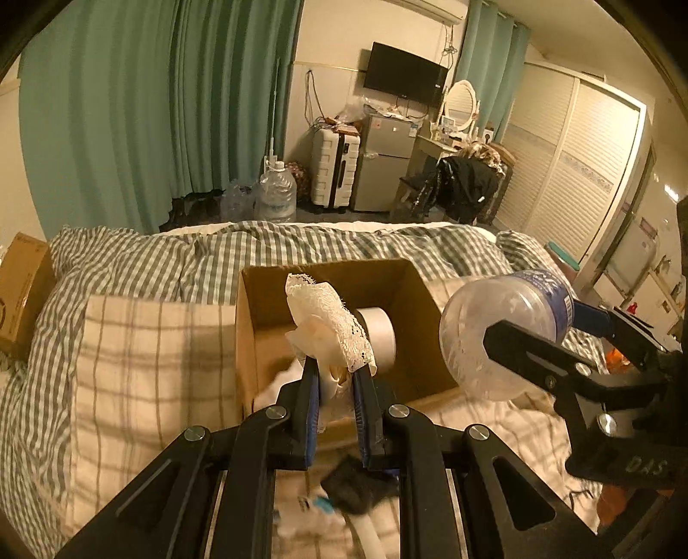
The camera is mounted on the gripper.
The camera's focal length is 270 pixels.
The image puts the white tape roll located at <381, 336> at a depth of 0.28 metres.
The segment joining the plaid blanket located at <142, 361> and the white tape roll located at <381, 336> has a length of 0.31 metres.
The image puts the plaid blanket located at <142, 361> at a depth of 0.28 metres.
